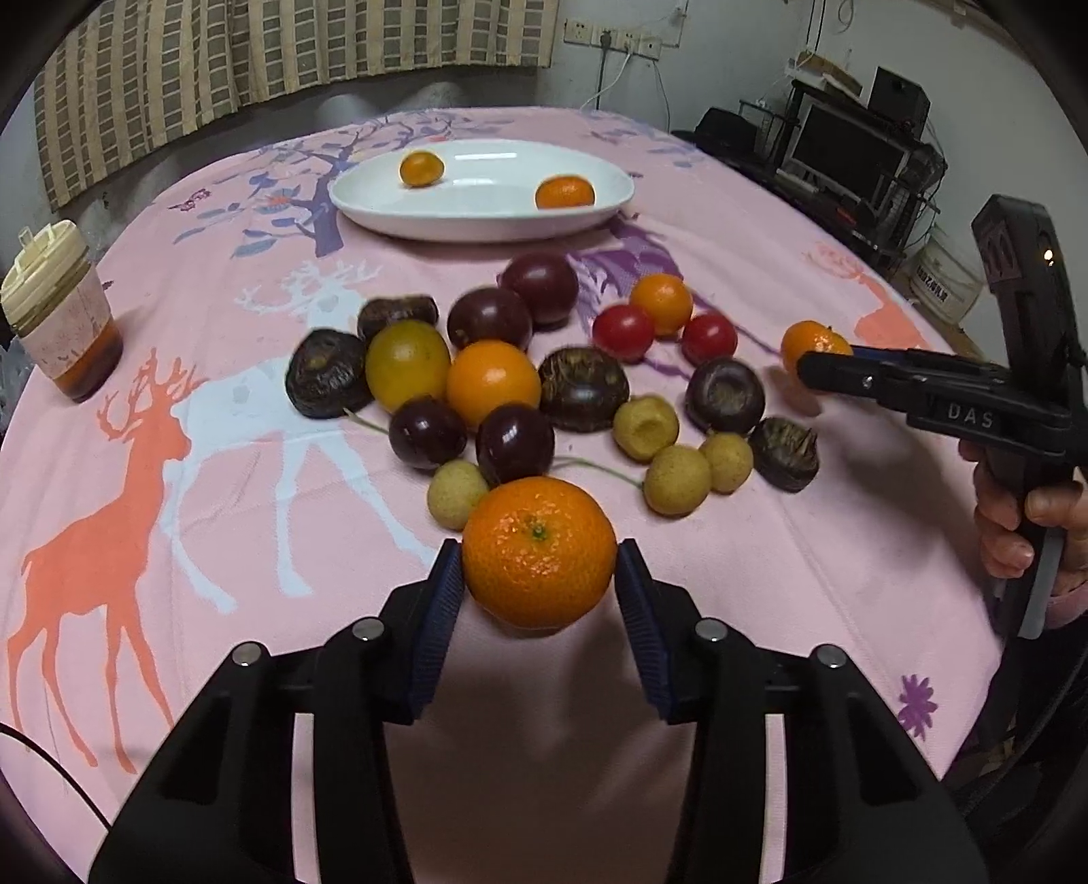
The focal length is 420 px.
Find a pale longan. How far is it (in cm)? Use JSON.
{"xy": [456, 502], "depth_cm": 13.6}
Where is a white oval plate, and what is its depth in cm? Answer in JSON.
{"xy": [612, 205], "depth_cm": 25.0}
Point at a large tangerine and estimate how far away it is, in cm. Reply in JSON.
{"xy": [539, 552], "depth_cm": 10.8}
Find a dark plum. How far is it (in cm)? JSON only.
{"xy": [515, 444], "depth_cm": 13.3}
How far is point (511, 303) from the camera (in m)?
0.182
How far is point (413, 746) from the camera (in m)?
0.099
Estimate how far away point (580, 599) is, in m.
0.109
